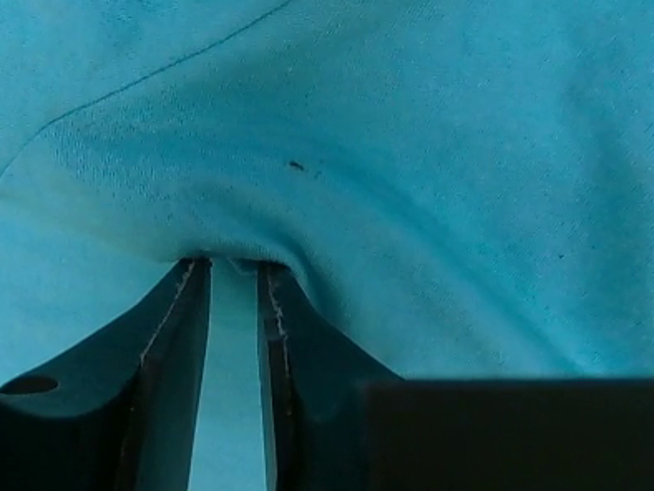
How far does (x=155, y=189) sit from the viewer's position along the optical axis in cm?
14.4

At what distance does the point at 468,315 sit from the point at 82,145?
99 millimetres

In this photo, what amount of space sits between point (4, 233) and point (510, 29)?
0.128m

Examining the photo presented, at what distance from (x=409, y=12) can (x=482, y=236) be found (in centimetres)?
5.3

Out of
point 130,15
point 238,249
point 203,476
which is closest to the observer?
point 130,15

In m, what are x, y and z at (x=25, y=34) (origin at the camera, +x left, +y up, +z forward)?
(0.065, 0.046, 0.132)

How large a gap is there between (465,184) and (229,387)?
0.082 m

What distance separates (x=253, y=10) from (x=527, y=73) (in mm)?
58

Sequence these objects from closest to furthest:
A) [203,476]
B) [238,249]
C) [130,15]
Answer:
[130,15], [238,249], [203,476]

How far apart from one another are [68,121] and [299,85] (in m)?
0.052

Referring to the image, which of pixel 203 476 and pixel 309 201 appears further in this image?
pixel 203 476

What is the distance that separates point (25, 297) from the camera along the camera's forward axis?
0.163m

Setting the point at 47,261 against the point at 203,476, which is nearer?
the point at 47,261

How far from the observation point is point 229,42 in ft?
0.433

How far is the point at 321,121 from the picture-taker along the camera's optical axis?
0.145 metres

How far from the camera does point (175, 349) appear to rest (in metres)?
0.091

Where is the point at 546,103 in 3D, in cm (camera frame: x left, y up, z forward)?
(-4.6, 3.0, 13.9)

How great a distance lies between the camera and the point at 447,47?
0.135 metres

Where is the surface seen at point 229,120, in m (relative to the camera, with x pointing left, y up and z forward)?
(0.022, 0.028, 0.144)

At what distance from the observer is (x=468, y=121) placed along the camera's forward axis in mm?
140

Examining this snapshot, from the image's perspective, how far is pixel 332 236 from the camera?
0.152 metres

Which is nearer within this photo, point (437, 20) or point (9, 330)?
point (437, 20)

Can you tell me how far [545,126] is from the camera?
140mm
